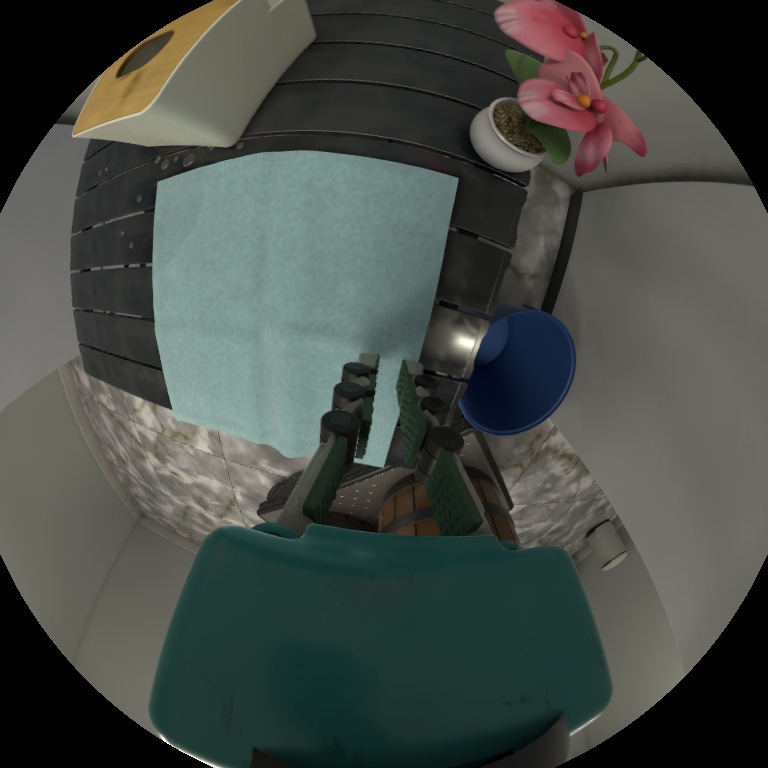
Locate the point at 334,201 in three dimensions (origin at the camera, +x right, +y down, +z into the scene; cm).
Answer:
(-3.4, -12.4, 13.9)

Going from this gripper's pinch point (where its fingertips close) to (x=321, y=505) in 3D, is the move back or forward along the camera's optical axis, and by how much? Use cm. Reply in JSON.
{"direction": "back", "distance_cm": 8.8}

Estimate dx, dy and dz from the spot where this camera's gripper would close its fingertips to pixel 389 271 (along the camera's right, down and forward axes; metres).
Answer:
(0.001, -0.078, 0.013)

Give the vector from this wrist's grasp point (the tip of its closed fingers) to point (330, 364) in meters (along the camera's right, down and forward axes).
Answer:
(-0.045, -0.016, 0.046)

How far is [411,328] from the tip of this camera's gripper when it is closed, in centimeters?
5.4

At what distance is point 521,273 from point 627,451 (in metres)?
0.482

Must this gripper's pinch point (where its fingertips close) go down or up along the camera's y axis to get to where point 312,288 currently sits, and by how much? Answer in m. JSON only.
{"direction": "up", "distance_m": 0.068}

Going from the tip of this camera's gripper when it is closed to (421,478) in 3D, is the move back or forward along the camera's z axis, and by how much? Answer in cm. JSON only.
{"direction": "back", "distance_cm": 4.9}

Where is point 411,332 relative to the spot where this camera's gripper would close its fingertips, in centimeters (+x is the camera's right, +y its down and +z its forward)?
(1.8, -3.8, 3.2)

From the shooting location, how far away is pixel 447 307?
18.0 cm

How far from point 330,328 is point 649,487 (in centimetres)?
47.6

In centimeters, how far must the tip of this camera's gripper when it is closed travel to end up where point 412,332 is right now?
5.3

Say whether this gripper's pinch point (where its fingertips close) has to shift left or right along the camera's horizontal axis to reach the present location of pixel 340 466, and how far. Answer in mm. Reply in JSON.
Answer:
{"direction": "left", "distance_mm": 18}

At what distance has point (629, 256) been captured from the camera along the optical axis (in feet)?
0.899

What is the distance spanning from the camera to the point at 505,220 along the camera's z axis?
0.145 meters

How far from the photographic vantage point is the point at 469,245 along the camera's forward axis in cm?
15.7

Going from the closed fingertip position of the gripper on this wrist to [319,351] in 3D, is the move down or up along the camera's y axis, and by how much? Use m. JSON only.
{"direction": "up", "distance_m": 0.025}

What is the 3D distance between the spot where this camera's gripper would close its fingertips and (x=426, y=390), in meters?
0.027

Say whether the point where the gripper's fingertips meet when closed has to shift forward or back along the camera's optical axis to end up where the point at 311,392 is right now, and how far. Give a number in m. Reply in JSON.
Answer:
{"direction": "forward", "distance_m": 0.054}

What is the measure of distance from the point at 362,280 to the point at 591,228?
613 millimetres
